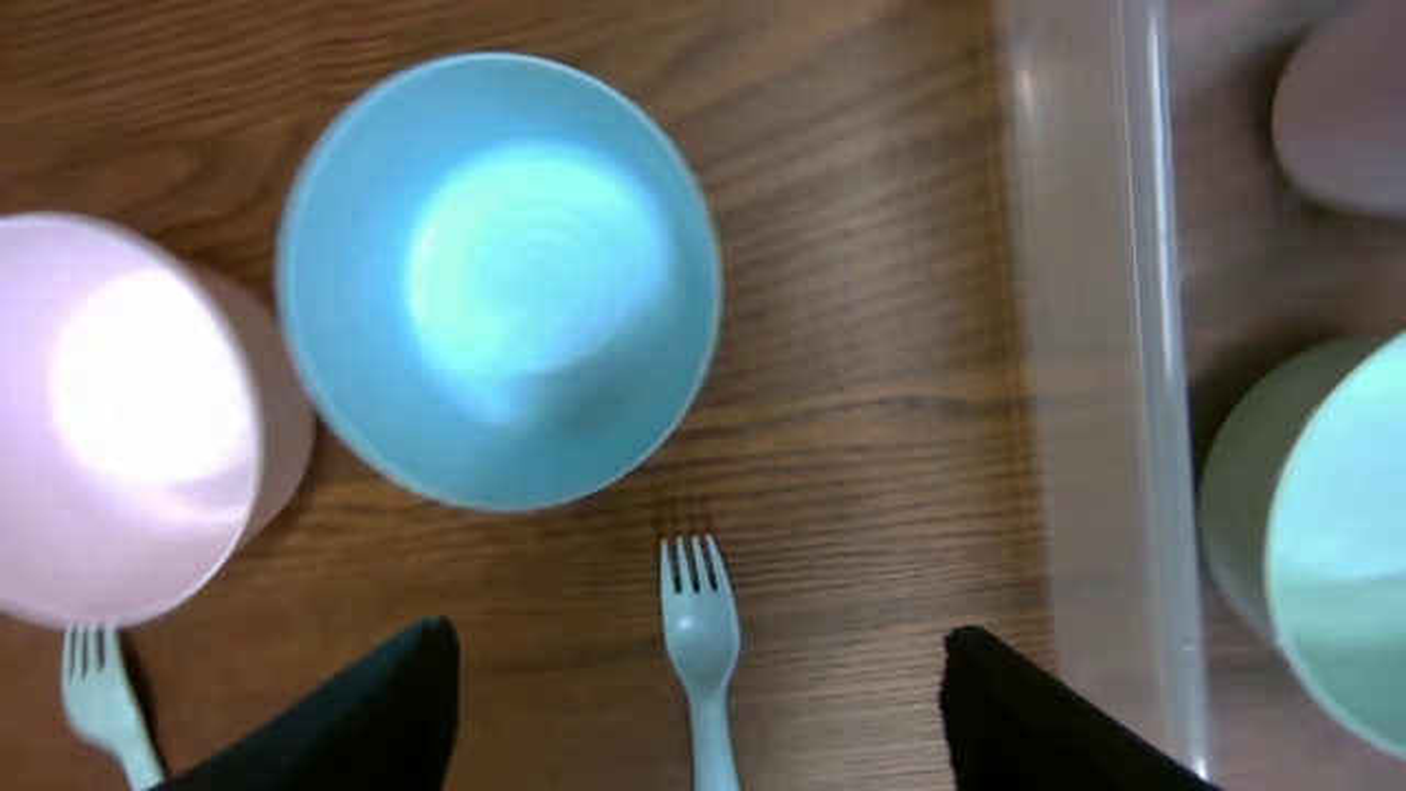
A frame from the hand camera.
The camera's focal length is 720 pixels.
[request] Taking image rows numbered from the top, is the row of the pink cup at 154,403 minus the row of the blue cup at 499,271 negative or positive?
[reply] positive
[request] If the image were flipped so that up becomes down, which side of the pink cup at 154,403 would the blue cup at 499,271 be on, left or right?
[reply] right
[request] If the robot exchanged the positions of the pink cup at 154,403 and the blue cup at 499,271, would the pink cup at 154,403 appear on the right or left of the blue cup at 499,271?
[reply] right
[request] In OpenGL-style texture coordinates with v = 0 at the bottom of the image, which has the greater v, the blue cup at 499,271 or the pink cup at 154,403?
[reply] the blue cup
